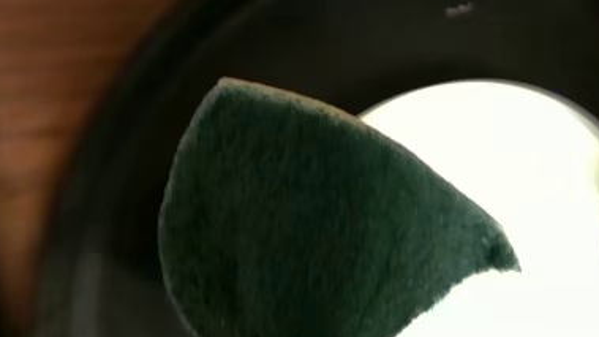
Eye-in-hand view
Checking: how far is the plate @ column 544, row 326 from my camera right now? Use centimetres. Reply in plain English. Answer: Roughly 23.3 cm.
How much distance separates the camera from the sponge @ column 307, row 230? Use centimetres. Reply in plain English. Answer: Approximately 10.0 cm.
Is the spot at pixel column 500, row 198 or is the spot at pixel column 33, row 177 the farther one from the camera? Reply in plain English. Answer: It would be the spot at pixel column 500, row 198.
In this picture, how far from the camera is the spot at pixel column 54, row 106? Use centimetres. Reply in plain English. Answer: Approximately 19.2 cm.
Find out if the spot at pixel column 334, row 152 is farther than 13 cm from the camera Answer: No
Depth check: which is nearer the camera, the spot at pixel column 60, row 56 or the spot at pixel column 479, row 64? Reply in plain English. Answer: The spot at pixel column 60, row 56.
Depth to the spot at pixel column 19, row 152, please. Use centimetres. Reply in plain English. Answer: Depth: 18.8 cm.
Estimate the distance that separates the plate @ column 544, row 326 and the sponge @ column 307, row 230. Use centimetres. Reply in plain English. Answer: It comes to 18.3 cm.
